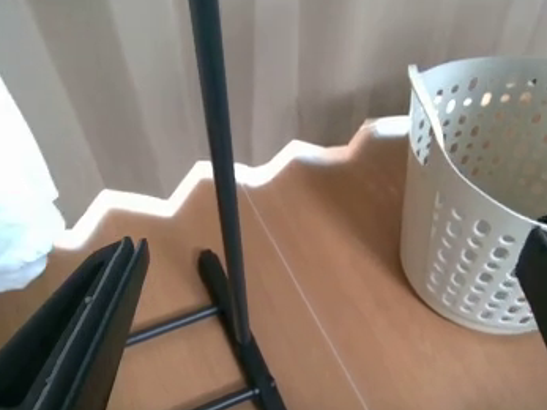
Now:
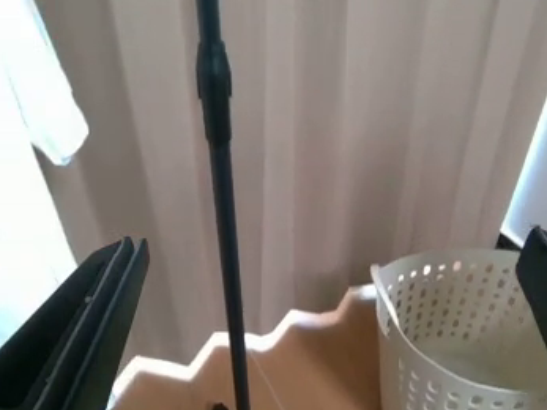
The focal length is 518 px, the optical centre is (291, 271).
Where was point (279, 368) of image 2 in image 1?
[277, 207]
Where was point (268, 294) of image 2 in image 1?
[263, 120]
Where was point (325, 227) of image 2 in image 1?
[342, 24]
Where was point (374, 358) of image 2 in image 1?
[392, 201]
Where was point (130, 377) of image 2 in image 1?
[97, 219]
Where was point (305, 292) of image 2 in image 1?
[310, 122]
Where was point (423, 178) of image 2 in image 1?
out of view
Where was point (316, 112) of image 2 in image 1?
out of view
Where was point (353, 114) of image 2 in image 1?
out of view
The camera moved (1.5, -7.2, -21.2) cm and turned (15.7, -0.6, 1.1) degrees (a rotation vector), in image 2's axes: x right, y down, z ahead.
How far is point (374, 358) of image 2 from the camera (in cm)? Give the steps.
Same point in image 1: (392, 201)
Lens distortion: small
With the camera's turn undone = (392, 201) rotated by (-15.7, 0.6, -1.1) degrees = (398, 342)
Shift in x = 398 - 374 = 24 px
Pixels from centre = 398 - 291 = 107 px
Depth = (focal length * move right - pixels from centre * move ahead) / shift = (518 * 1.5 - 107 * (-21.2)) / 24 = (777 - (-2268.4)) / 24 = 3045.4 / 24 = 126.9 cm
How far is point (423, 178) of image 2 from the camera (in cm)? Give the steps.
Same point in image 1: out of view, so can't triangulate
Depth by eye: about 123.1 cm
